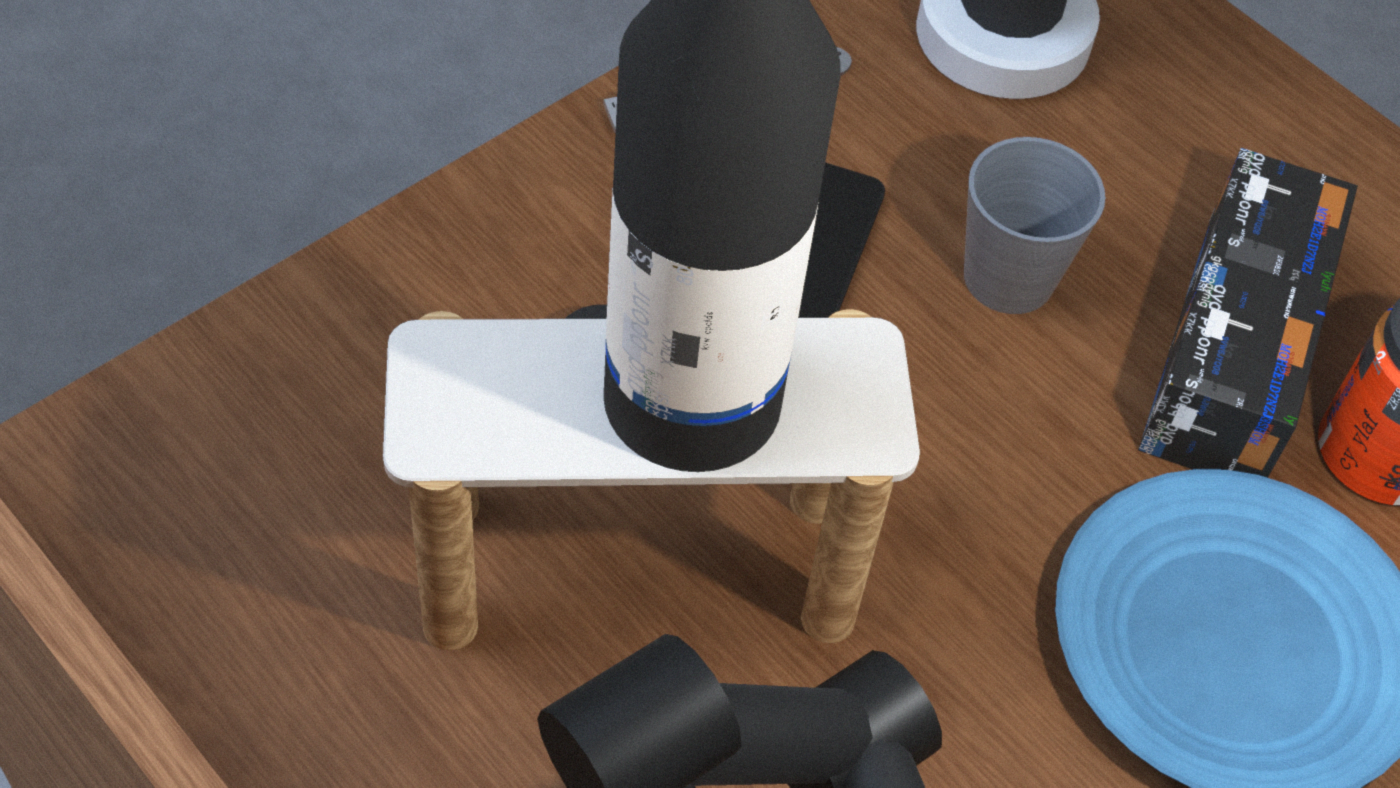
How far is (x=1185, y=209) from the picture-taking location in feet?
4.196

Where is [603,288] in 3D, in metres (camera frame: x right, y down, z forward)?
(-0.059, -0.065, 1.210)

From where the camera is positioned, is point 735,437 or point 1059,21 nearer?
point 735,437

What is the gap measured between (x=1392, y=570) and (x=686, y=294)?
1.639ft

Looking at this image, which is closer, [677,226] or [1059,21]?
[677,226]

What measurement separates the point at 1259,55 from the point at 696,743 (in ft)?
2.701

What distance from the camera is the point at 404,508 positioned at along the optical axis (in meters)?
1.112

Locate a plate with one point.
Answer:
[1235,632]

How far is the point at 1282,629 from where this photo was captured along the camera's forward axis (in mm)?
1100

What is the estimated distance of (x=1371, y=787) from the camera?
1.053m

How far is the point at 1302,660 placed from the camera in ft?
3.574

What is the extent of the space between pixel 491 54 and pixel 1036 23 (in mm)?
1280

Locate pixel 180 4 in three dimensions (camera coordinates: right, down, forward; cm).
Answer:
(-65.5, -49.1, 248.6)

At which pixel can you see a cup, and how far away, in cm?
[1029,205], 122.4 cm

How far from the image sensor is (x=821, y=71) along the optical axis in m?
0.762

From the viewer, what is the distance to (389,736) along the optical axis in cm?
103.2

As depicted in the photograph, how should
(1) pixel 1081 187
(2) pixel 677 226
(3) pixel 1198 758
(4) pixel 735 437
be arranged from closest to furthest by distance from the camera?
(2) pixel 677 226 → (4) pixel 735 437 → (3) pixel 1198 758 → (1) pixel 1081 187

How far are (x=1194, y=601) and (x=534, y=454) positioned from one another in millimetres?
402

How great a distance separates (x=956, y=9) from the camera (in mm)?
1321
